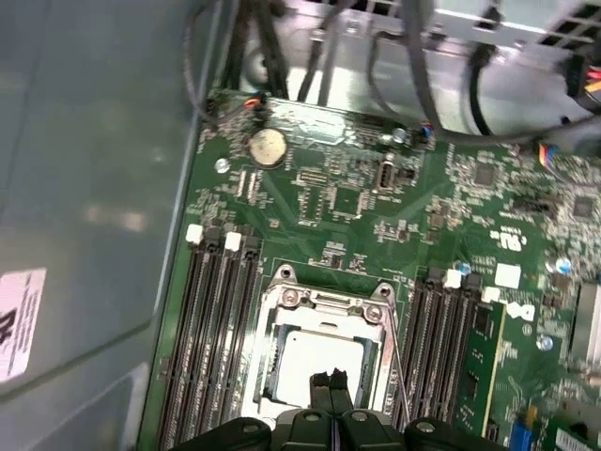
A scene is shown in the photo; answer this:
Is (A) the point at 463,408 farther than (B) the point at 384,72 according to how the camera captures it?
No

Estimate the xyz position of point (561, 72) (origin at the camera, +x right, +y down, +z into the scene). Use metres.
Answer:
(0.160, -0.096, 0.224)

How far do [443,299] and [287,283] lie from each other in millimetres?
85

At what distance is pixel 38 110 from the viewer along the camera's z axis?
92 millimetres

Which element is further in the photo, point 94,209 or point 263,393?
point 263,393

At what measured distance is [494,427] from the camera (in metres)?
0.195

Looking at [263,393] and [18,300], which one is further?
[263,393]

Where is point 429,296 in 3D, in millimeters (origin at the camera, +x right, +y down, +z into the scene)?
(71, 36, 202)

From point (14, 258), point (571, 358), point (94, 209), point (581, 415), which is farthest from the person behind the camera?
point (571, 358)

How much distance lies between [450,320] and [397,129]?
0.358ft

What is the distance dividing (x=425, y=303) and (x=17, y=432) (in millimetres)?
180

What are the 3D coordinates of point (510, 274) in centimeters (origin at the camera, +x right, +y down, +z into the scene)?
(11.8, 2.4, 20.6)

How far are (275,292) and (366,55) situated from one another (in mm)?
152

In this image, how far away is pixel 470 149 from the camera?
0.209 meters

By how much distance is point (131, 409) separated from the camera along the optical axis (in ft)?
0.655

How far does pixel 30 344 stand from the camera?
10.5 cm

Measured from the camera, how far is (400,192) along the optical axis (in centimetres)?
20.8

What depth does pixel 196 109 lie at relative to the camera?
185 mm

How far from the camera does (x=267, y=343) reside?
203mm

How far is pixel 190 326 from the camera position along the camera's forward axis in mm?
204

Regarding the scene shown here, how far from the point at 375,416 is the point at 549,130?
0.581 feet

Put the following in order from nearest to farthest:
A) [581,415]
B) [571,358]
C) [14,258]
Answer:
1. [14,258]
2. [581,415]
3. [571,358]

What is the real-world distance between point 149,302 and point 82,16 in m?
0.132
